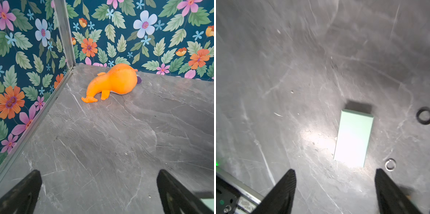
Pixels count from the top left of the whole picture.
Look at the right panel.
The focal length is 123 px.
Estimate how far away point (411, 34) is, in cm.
19.3
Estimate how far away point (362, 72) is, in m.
0.210
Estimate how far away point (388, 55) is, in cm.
20.1
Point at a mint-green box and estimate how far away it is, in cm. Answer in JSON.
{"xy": [354, 137], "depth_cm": 19.5}
